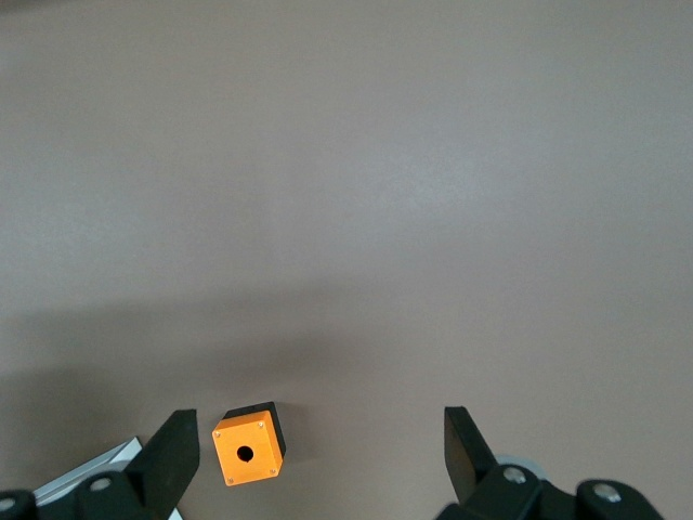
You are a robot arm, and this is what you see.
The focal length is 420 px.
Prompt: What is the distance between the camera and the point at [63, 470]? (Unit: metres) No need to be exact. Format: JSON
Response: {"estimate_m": 0.62}

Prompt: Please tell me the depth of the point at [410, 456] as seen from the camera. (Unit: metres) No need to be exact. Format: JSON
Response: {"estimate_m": 0.60}

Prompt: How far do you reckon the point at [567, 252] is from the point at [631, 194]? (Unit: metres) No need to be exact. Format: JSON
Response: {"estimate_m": 0.11}

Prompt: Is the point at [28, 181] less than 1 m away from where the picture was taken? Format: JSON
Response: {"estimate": true}

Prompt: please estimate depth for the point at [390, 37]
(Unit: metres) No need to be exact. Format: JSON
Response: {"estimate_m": 0.55}

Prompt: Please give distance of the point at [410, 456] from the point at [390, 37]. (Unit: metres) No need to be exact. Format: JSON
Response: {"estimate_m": 0.58}

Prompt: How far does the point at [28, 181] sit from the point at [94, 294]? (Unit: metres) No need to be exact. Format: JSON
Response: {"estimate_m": 0.18}

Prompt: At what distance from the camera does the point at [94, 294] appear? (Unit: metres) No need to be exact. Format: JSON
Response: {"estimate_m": 0.59}

